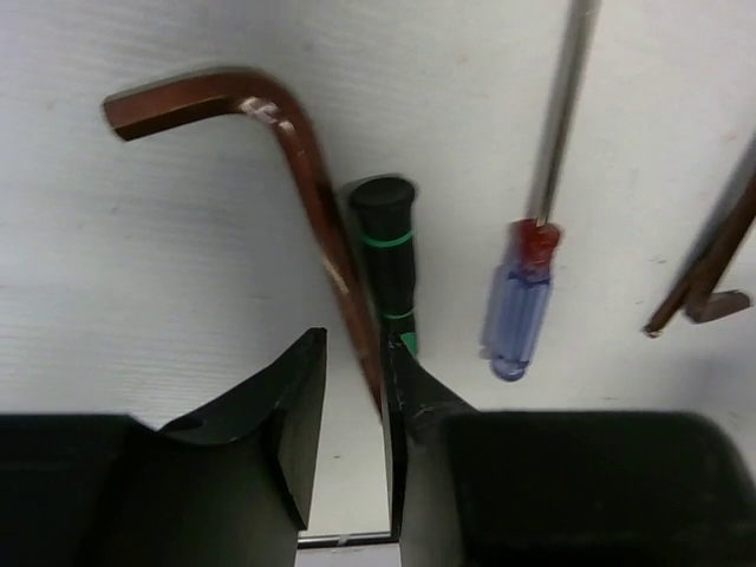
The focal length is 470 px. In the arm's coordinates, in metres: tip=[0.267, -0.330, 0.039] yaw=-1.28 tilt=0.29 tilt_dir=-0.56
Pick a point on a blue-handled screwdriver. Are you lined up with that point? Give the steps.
Blue-handled screwdriver: pixel (521, 289)
Spot straight below the gripper: (344, 307)
Gap right in the picture ~ 0.065 m
Gap up in the picture ~ 0.000 m
Picture right, in the arm's axes = (cos(yaw), sin(yaw)) = (cos(-1.28), sin(-1.28)) = (0.287, -0.958)
Picture up, in the arm's axes = (-sin(yaw), cos(yaw)) = (0.958, 0.287)
Move = gap right * picture right + gap up * picture up = 0.065 * (0.287, -0.958) + 0.000 * (0.958, 0.287) = (0.019, -0.062) m
New position = tip + move = (0.267, -0.330) + (0.019, -0.062) = (0.286, -0.392) m
Distance to move = sqrt(0.019**2 + (-0.062)**2) = 0.065 m
Lined up (within 0.02 m)? 0.065 >= 0.02, so no
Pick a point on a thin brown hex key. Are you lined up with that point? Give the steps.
Thin brown hex key: pixel (154, 109)
Spot straight below the gripper: (344, 307)
Gap right in the picture ~ -0.042 m
Gap up in the picture ~ 0.071 m
Picture right, in the arm's axes = (cos(yaw), sin(yaw)) = (cos(-1.28), sin(-1.28)) = (0.287, -0.958)
Picture up, in the arm's axes = (-sin(yaw), cos(yaw)) = (0.958, 0.287)
Move = gap right * picture right + gap up * picture up = -0.042 * (0.287, -0.958) + 0.071 * (0.958, 0.287) = (0.056, 0.061) m
New position = tip + move = (0.267, -0.330) + (0.056, 0.061) = (0.323, -0.269) m
Distance to move = sqrt(0.056**2 + 0.061**2) = 0.083 m
Lined up (within 0.02 m)? 0.083 >= 0.02, so no
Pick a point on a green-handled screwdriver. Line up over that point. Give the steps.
Green-handled screwdriver: pixel (382, 201)
Spot straight below the gripper: (344, 307)
Gap right in the picture ~ 0.013 m
Gap up in the picture ~ 0.042 m
Picture right, in the arm's axes = (cos(yaw), sin(yaw)) = (cos(-1.28), sin(-1.28)) = (0.287, -0.958)
Picture up, in the arm's axes = (-sin(yaw), cos(yaw)) = (0.958, 0.287)
Move = gap right * picture right + gap up * picture up = 0.013 * (0.287, -0.958) + 0.042 * (0.958, 0.287) = (0.044, 0.000) m
New position = tip + move = (0.267, -0.330) + (0.044, 0.000) = (0.311, -0.330) m
Distance to move = sqrt(0.044**2 + 0.000**2) = 0.044 m
Lined up before the move (within 0.02 m)? 0.044 >= 0.02, so no
